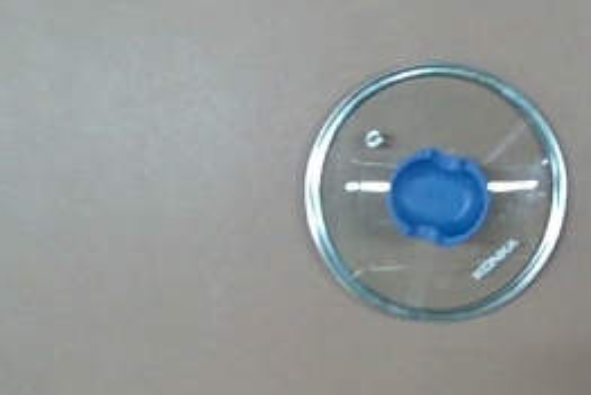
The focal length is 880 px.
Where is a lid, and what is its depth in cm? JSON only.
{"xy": [438, 168], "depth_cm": 54.1}
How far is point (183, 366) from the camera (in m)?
0.60
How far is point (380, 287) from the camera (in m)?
0.60
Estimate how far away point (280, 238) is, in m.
0.59
